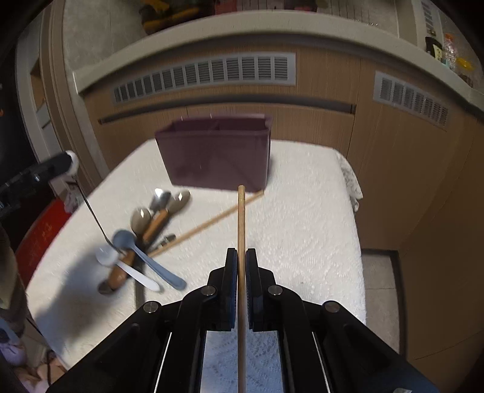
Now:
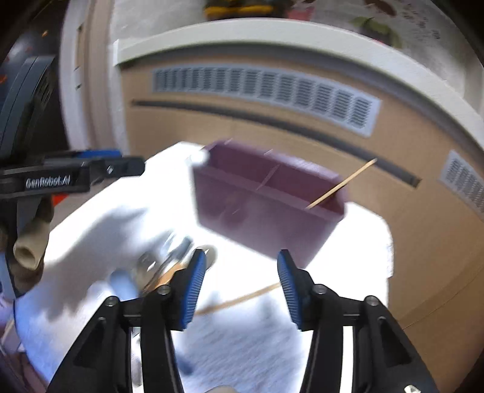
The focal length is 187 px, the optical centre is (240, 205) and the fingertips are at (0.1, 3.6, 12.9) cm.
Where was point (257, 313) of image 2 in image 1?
[229, 225]
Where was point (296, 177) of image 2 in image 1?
[236, 124]
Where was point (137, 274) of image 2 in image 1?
[133, 224]
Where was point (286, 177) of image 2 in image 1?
[230, 124]
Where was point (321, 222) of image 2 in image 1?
[254, 139]
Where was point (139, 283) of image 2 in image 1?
[136, 231]
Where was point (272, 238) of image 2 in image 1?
[230, 175]
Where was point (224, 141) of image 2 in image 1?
[178, 118]
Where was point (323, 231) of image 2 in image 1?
[259, 147]
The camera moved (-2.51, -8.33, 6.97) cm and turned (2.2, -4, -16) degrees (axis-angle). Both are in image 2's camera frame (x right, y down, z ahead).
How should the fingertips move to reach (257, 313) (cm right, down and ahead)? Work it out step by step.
Same point in image 1: (229, 225)
Lens distortion: too large to triangulate
Estimated depth ≈ 18.1 cm
Right of the camera ≈ 1.9 cm
Down from the camera ≈ 12.0 cm
Offset = (right, down, depth) - fingertips = (1.9, 12.0, 18.1) - (0.1, 3.6, 12.9) = (1.8, 8.4, 5.2) cm
Between the fingers? no
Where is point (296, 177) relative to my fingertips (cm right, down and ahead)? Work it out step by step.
Same point in image 1: (236, 124)
Lens distortion: too large to triangulate
Estimated depth ≈ 23.3 cm
Right of the camera ≈ 7.2 cm
Down from the camera ≈ -3.6 cm
Offset = (right, down, depth) - fingertips = (7.2, -3.6, 23.3) - (0.1, 3.6, 12.9) = (7.1, -7.2, 10.4) cm
Between the fingers? no
